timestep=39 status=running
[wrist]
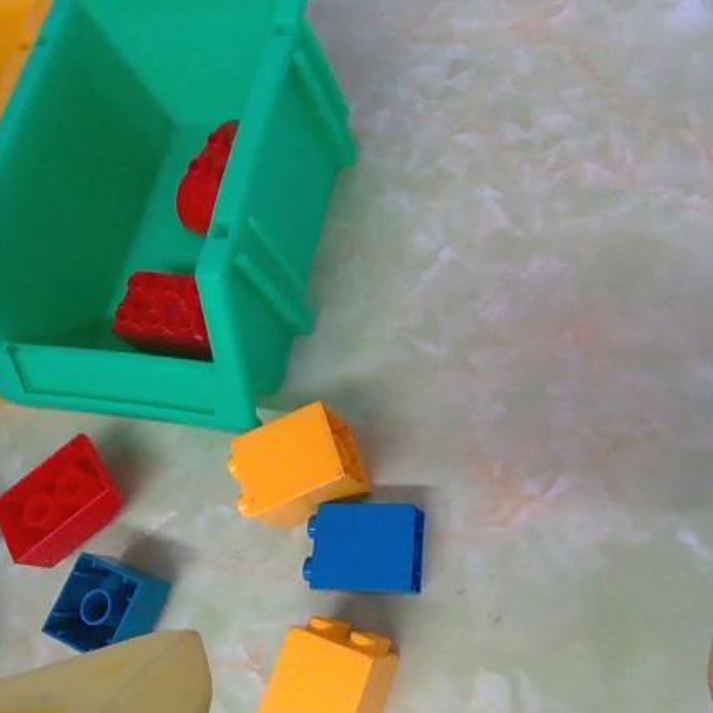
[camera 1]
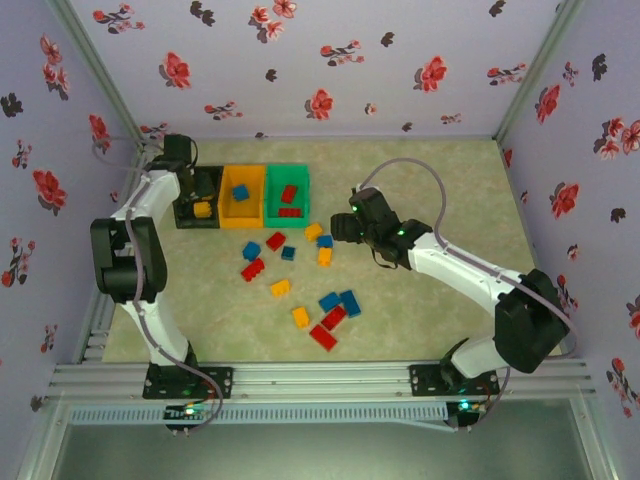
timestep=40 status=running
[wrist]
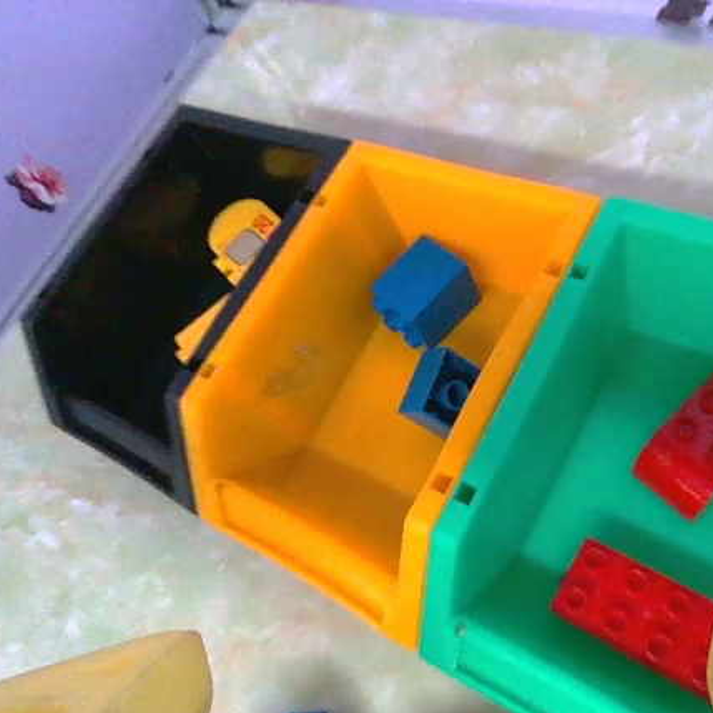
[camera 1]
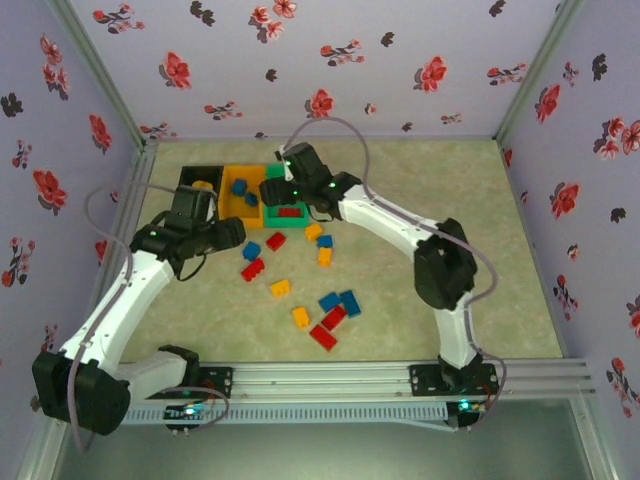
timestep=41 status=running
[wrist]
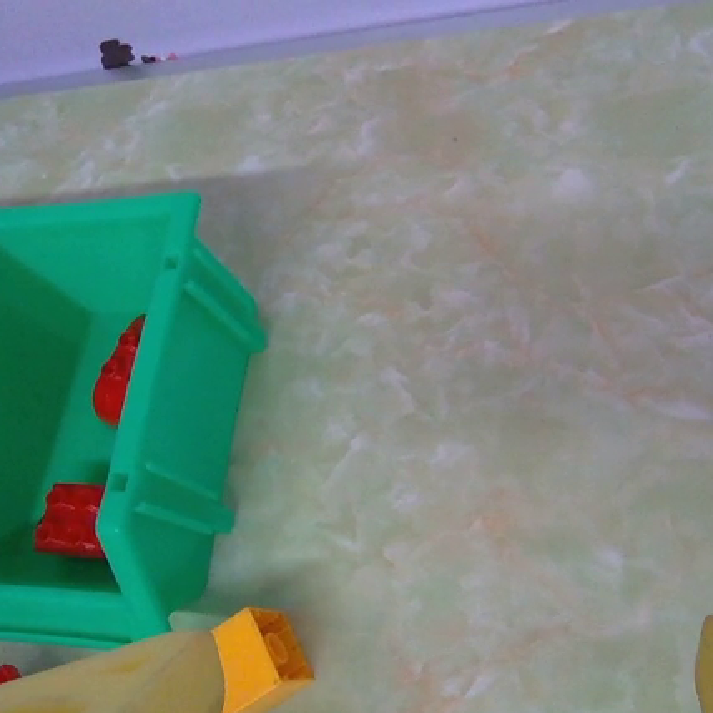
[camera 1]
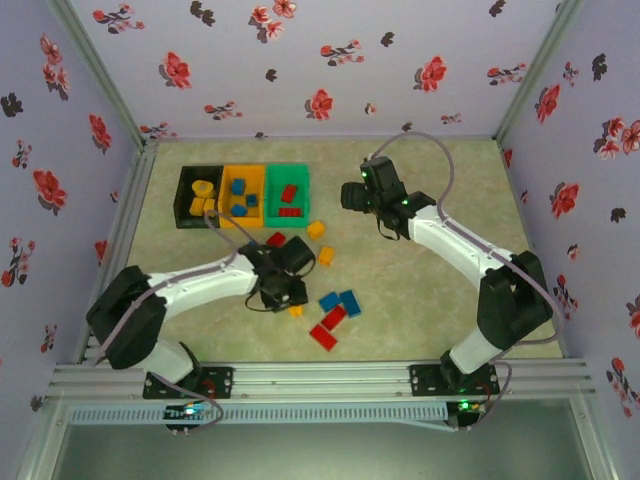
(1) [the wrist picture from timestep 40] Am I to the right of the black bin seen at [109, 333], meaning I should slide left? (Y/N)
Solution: Y.
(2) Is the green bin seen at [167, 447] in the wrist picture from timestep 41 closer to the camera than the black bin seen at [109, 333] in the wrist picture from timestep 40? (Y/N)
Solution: Y.
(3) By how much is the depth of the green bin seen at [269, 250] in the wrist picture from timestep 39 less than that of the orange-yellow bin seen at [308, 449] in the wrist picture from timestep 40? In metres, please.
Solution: 0.085 meters.
